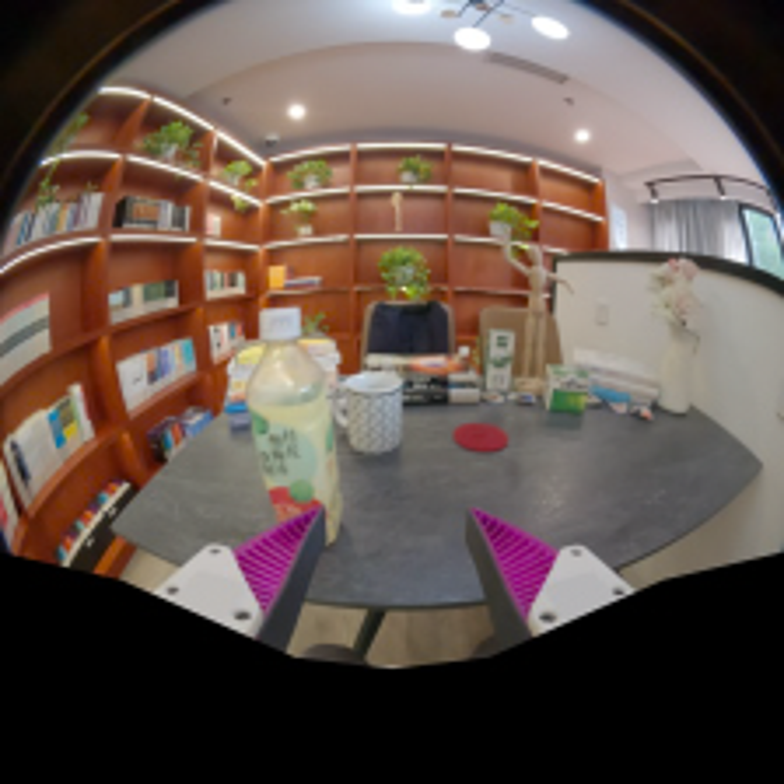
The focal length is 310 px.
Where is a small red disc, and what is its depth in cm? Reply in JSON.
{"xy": [481, 435], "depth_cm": 46.0}
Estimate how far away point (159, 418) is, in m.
1.509
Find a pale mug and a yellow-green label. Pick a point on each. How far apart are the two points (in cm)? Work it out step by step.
Pale mug: at (372, 411), depth ≈ 39.6 cm
Yellow-green label: at (295, 418), depth ≈ 20.3 cm
Gap across the image ≈ 4.1 cm
Depth gap = 39.6 - 20.3 = 19.3 cm
Straight-line distance = sqrt(gap across the image^2 + depth gap^2) = sqrt(4.1^2 + 19.3^2) = 19.7 cm
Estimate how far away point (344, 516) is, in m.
0.303
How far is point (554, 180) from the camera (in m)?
2.089
